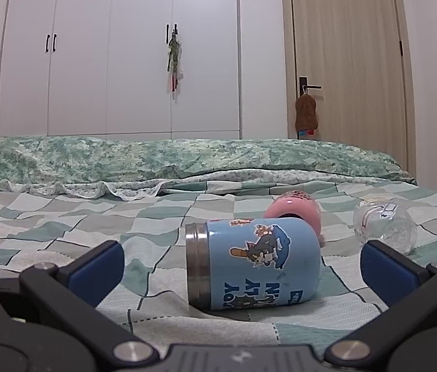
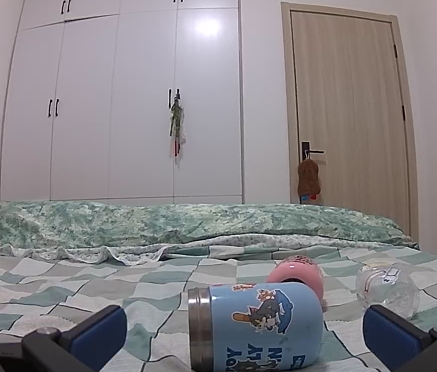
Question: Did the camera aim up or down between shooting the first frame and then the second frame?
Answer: up

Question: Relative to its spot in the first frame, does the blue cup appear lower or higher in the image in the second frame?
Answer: lower

